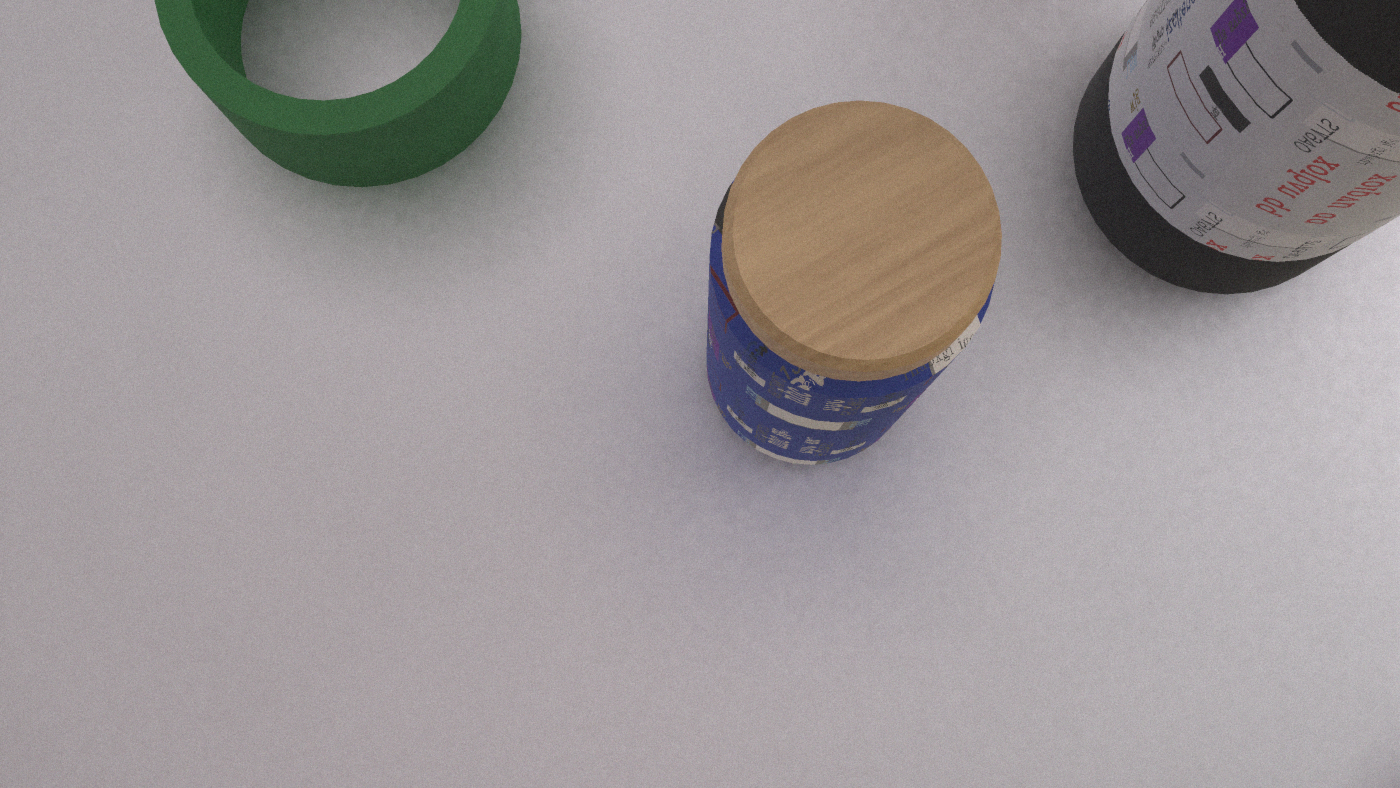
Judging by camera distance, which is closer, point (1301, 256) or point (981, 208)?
point (981, 208)

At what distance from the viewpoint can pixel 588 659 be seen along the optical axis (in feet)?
1.41

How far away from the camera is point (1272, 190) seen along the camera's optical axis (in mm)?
358

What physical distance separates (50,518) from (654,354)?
18.1 centimetres

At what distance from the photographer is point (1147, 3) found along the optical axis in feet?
1.29

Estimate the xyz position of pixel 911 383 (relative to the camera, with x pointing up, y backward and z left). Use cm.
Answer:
(0.2, -31.0, -4.4)

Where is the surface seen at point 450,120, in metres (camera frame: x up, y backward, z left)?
(0.078, -0.427, 0.071)

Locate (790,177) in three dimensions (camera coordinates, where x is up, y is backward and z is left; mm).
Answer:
(43, -297, -18)

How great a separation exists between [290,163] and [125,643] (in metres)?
0.15

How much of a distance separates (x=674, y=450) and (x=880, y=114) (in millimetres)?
163

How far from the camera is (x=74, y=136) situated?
1.489ft

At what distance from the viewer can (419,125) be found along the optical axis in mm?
417

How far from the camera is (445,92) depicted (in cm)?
40.9

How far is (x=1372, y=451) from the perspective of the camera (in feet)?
1.44

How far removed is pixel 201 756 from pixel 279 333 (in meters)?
0.12

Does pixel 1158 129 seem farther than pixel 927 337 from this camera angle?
Yes

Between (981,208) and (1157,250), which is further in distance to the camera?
(1157,250)

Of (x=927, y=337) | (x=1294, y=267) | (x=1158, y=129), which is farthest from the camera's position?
(x=1294, y=267)

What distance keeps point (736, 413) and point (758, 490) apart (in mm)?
44

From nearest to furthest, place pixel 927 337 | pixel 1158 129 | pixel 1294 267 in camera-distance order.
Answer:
1. pixel 927 337
2. pixel 1158 129
3. pixel 1294 267

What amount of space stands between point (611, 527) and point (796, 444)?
2.80 inches

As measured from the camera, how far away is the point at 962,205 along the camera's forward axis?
0.972 ft

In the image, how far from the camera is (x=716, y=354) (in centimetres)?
36.6
